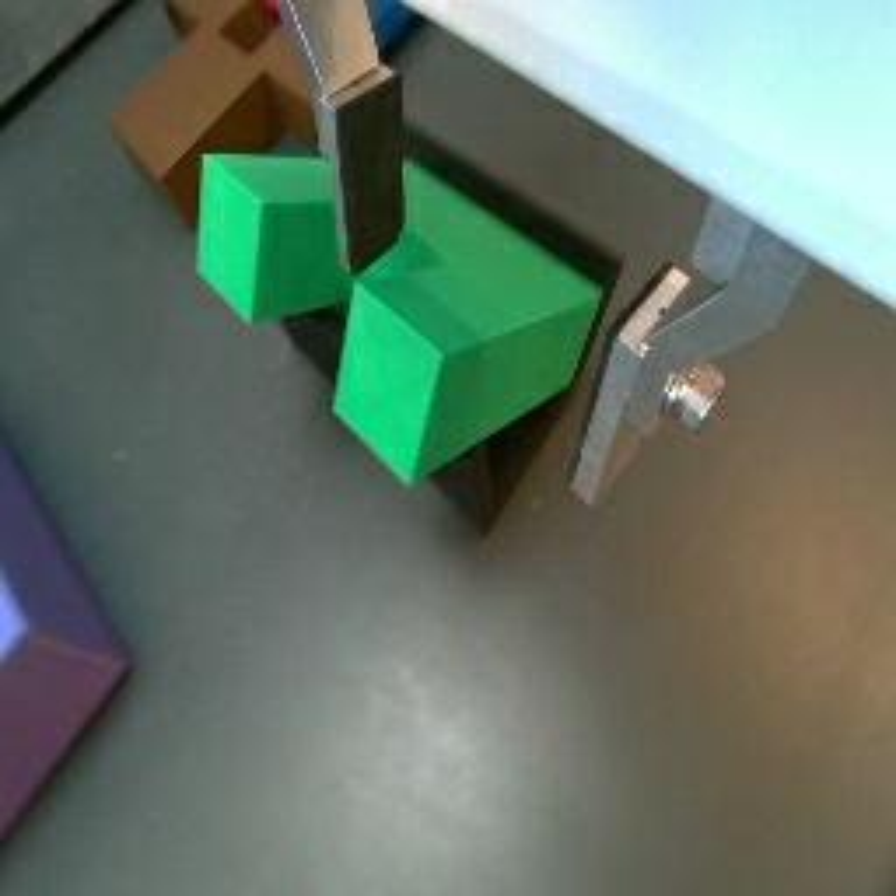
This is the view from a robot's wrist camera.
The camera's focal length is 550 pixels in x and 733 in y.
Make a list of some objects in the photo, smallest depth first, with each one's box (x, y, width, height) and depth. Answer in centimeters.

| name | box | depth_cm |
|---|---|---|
| brown wooden block | [280, 126, 343, 406] | 18.4 |
| purple tray | [0, 444, 130, 400] | 18.7 |
| brown wooden block | [112, 0, 203, 228] | 28.7 |

